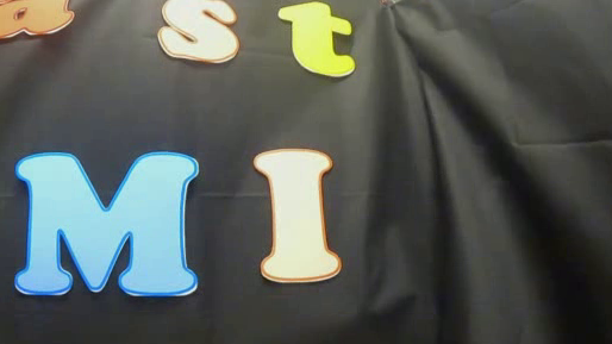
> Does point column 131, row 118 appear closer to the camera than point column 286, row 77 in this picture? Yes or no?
Yes.
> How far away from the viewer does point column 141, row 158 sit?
26.7 inches.
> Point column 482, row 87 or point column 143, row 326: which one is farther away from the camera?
Point column 482, row 87.
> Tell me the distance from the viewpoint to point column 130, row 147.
26.6 inches.
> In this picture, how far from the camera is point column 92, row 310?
21.8 inches.
